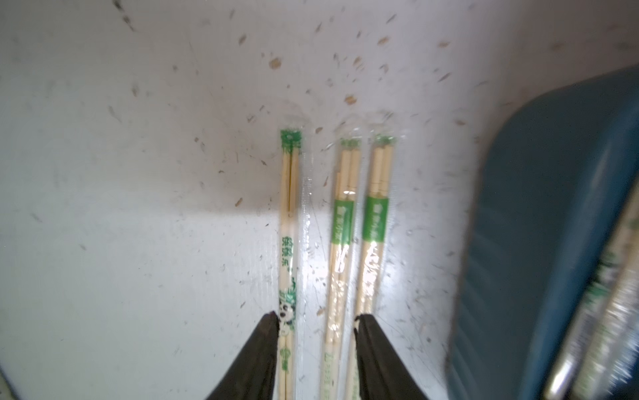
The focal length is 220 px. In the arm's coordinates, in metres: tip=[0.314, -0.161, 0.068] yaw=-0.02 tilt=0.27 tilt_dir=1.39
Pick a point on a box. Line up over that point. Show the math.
Box: pixel (539, 225)
Going straight down, the gripper lands at: (315, 261)
Offset right in the image ≈ 0.089 m
Offset up in the image ≈ 0.041 m
Image right, in the arm's axes = (cos(yaw), sin(yaw)) = (cos(-0.02), sin(-0.02)) = (1.000, -0.020)
Image up, in the arm's axes = (-sin(yaw), cos(yaw)) = (0.020, 1.000)
Move = offset right × image right + offset up × image up = 0.089 × (1.000, -0.020) + 0.041 × (0.020, 1.000) = (0.090, 0.039) m
Target = tip + move = (0.314, -0.161) + (0.090, 0.039) = (0.404, -0.122) m
Distance to move = √(0.090² + 0.039²) = 0.098 m
Lined up before the move (within 0.02 m)? 0.098 ≥ 0.02, so no
